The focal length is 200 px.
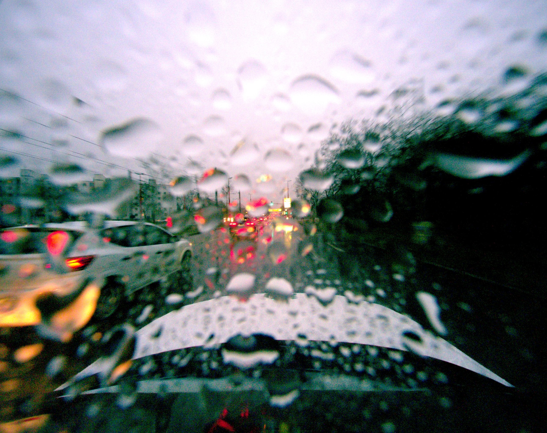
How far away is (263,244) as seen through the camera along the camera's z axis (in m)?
13.9

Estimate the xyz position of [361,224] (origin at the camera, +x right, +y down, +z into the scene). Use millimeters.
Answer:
(7810, 859, 18918)

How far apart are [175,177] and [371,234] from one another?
1470cm

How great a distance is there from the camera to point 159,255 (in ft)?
13.9

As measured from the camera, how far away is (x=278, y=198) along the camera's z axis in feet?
215

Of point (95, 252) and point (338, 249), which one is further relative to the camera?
point (338, 249)

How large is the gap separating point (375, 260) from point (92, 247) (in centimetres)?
737

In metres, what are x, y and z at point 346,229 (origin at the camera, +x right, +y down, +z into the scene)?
(6.69, 1.36, 19.85)

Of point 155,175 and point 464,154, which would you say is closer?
point 464,154

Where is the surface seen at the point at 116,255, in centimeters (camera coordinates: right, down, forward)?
(-251, 61, 321)

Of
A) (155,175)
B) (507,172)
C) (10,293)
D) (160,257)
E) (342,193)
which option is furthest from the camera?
(342,193)

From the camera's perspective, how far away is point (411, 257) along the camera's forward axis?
6.99 metres

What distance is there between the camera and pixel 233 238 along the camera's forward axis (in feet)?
44.8

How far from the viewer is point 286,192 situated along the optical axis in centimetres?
6512

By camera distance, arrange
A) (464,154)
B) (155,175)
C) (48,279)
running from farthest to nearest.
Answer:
(155,175) > (464,154) > (48,279)

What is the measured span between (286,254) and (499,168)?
186ft

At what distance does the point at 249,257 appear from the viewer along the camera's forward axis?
13.6m

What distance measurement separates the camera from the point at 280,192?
65242 millimetres

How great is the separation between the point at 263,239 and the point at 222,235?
8.95ft

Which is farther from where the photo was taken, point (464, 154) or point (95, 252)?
point (464, 154)

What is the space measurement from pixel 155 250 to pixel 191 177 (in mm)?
19138

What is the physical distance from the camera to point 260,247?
13712 mm

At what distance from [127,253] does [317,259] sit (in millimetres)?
5553
